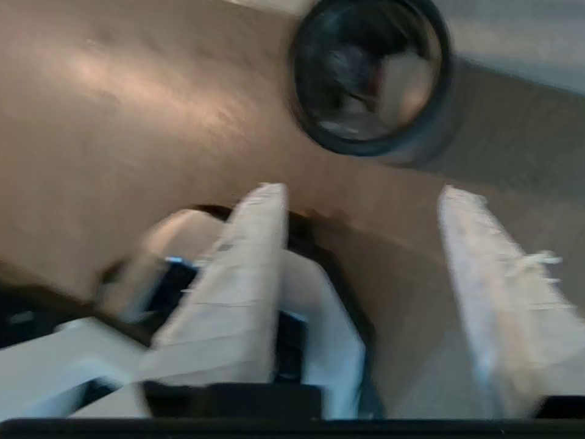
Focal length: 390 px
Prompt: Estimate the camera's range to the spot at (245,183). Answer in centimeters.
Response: 90.5 cm

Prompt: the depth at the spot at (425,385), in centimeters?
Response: 77.9 cm

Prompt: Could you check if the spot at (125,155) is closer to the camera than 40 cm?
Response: no

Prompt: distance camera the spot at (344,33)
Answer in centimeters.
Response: 51.5 cm

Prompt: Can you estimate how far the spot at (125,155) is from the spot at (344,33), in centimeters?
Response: 71.2 cm

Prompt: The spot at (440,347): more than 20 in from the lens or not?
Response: yes

